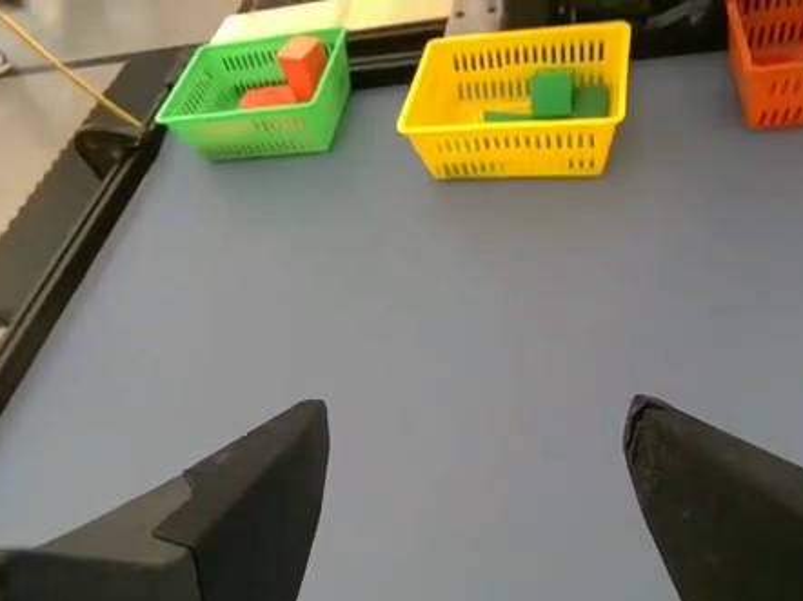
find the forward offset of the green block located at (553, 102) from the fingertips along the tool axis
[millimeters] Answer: 379 millimeters or so.
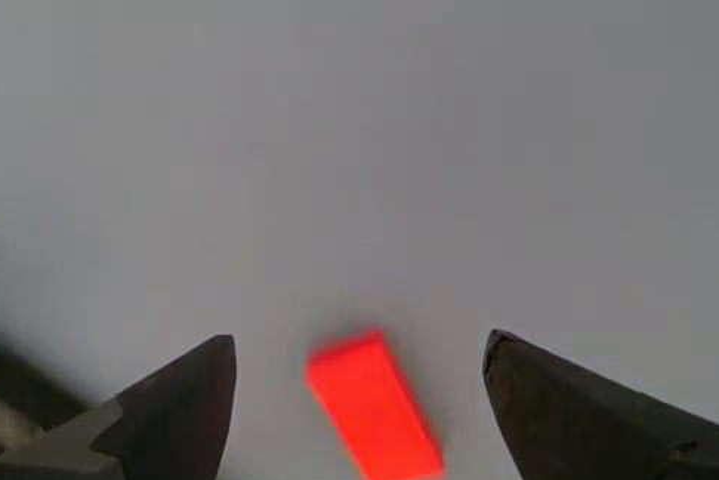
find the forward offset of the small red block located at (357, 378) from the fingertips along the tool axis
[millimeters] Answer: 46 millimeters or so.
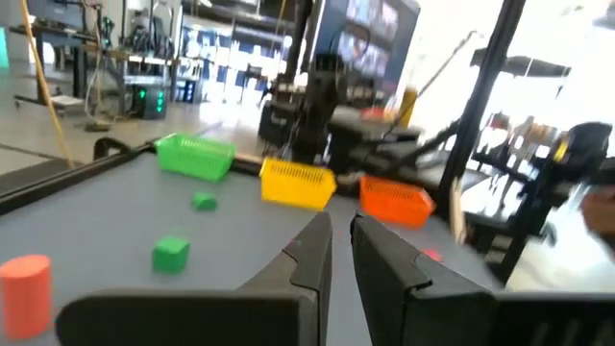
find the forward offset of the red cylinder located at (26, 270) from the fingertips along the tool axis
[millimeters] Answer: 104 millimeters or so.
